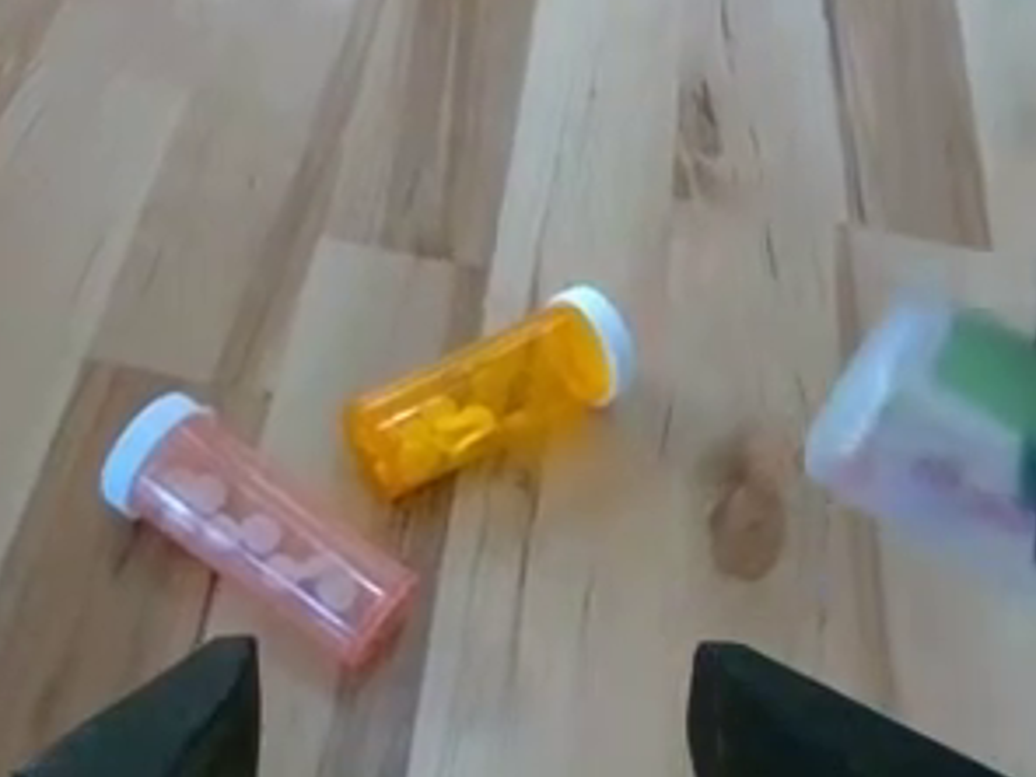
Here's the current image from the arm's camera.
What's the actual width across the pink bottle at (187, 477)? No need to be exact. Reply in plain English.
Looks like 22 millimetres.

How far apart, point to point, are the white cap at (169, 407) and the pink bottle at (187, 477)? No need to be exact. Reply in plain English.
Somewhere around 14 millimetres.

Guess how far the pink bottle at (187, 477) is from the lens. No need to be exact. Reply in plain English.
About 227 millimetres.

Before I go further, how long is the pink bottle at (187, 477)? No need to be exact. Reply in plain English.
65 millimetres or so.

Please report the distance between the lens and the white cap at (169, 407). No need to be exact. Reply in plain English.
Roughly 227 millimetres.

